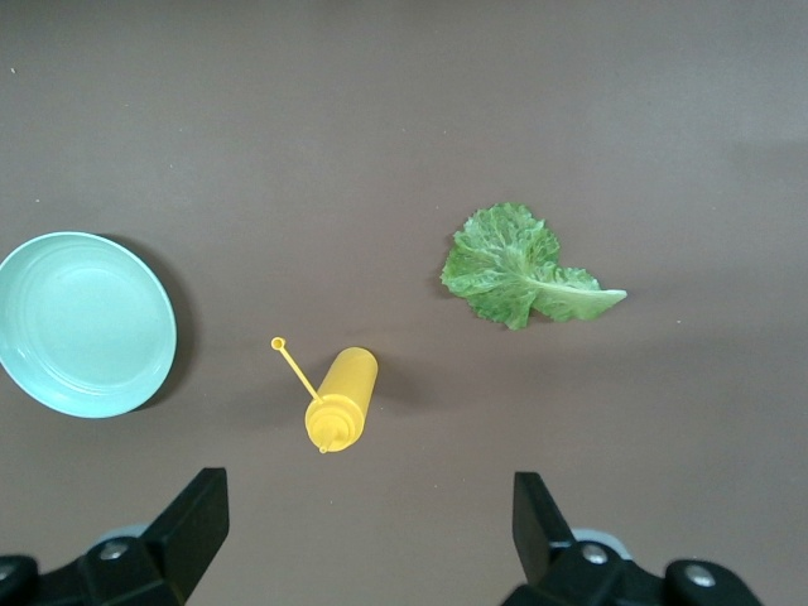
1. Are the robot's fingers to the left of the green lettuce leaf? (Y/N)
Y
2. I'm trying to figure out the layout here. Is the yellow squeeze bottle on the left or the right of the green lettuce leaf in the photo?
Left
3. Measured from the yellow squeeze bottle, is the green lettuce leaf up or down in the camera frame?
Up
